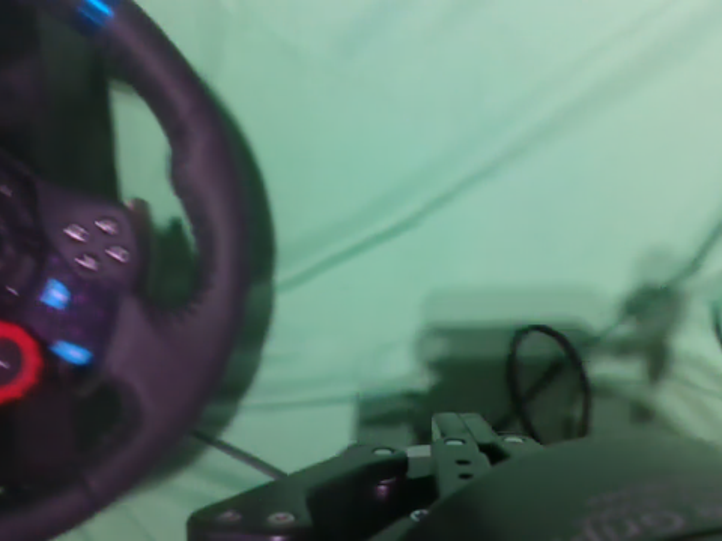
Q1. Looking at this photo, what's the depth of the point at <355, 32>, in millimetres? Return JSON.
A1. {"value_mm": 411}

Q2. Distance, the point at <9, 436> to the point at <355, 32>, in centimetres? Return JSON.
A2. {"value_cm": 29.8}

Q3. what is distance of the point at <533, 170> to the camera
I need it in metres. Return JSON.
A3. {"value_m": 0.404}

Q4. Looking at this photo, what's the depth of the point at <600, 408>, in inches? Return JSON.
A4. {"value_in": 16.3}

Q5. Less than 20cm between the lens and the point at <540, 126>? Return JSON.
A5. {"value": false}

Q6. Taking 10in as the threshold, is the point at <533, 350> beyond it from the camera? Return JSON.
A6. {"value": true}

